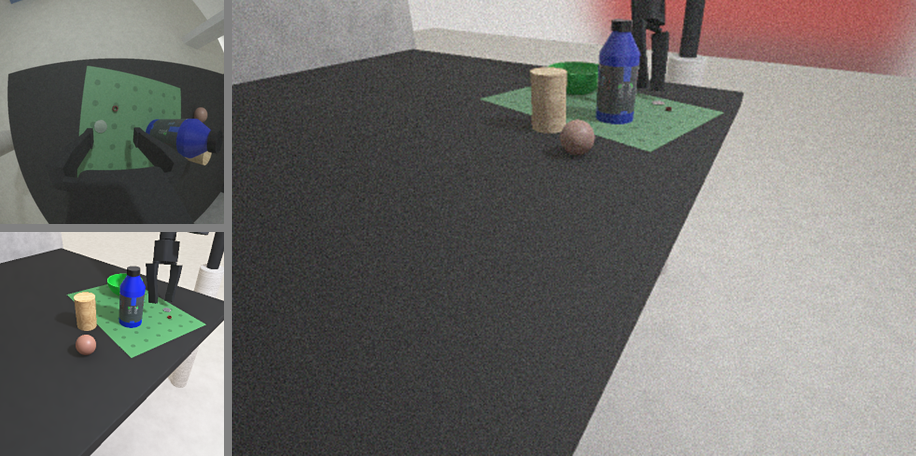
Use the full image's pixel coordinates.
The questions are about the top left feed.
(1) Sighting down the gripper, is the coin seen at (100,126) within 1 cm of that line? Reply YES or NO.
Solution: NO
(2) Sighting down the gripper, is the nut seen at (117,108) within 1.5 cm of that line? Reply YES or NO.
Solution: NO
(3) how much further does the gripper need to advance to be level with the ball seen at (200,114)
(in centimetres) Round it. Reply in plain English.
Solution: The forward offset of the ball seen at (200,114) from the gripper's fingertips along the approach axis is 6 cm.
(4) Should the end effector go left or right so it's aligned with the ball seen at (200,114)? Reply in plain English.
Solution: To line up with the ball seen at (200,114), the gripper must shift right.
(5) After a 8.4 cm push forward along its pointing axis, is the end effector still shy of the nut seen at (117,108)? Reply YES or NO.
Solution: NO
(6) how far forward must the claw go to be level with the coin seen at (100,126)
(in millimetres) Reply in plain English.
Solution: To be level with the coin seen at (100,126), the gripper must still advance 22 mm.
